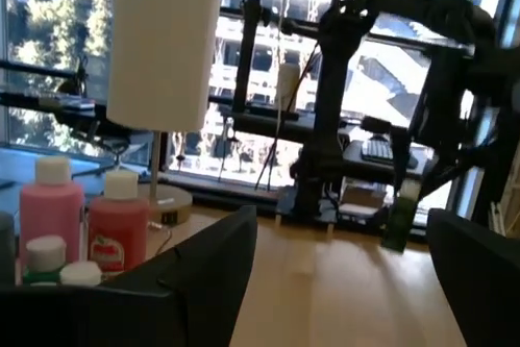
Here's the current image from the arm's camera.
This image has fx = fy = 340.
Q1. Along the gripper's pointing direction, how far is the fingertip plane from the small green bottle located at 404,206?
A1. Looking down the gripper's axis, the fingertips are behind the small green bottle located at 404,206 by 33.1 centimeters.

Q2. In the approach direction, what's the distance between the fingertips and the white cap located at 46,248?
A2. The white cap located at 46,248 lies ahead of the gripper tips, along the gripper axis, by 14.7 centimeters.

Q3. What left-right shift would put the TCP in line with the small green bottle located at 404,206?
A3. The lateral move that lines the hand up with the small green bottle located at 404,206 is 12.3 centimeters right.

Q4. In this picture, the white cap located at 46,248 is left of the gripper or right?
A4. Horizontally, the white cap located at 46,248 is offset from the gripper to the left.

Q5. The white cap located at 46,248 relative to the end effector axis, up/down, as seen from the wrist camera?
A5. In the gripper frame, the vertical correction needed to align with the white cap located at 46,248 is 11.2 centimeters down.

